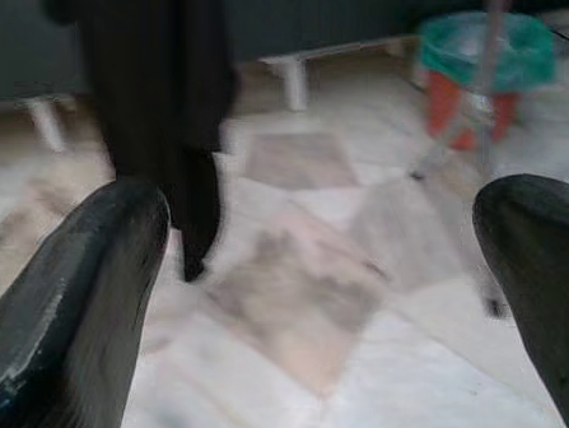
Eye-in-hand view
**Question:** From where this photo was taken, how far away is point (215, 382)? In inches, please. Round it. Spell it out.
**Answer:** Thirty-three inches

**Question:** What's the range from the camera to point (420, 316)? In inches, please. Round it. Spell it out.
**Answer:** Thirty-six inches

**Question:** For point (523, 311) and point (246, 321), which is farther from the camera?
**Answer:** Point (246, 321)

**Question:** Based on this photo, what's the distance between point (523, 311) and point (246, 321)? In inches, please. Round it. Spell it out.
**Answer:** Thirty-four inches

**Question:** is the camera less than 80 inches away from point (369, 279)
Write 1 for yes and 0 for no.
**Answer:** 1

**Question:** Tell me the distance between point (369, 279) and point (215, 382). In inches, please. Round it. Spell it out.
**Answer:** Fourteen inches

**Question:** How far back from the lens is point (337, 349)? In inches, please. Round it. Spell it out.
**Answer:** Thirty-five inches

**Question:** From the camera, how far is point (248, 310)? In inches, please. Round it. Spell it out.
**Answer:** Thirty-seven inches

